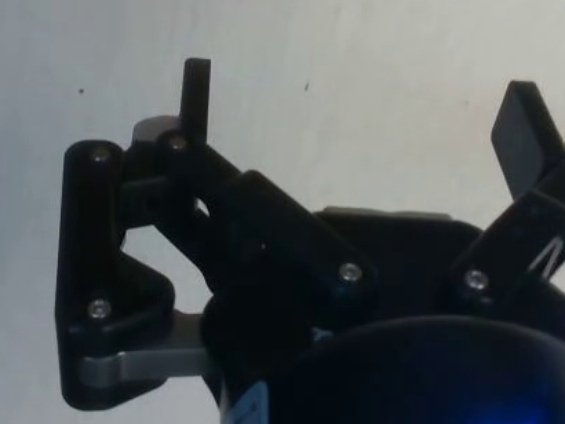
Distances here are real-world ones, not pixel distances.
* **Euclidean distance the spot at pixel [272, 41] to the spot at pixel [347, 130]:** 0.067 metres
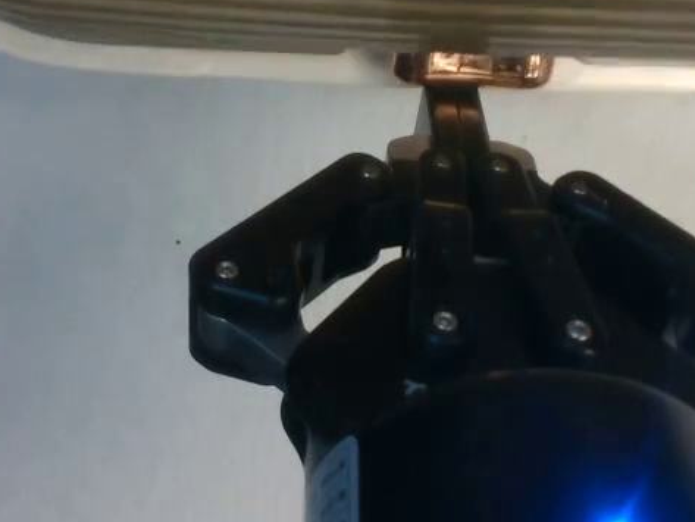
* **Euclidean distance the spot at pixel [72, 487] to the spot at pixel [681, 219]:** 0.366 metres
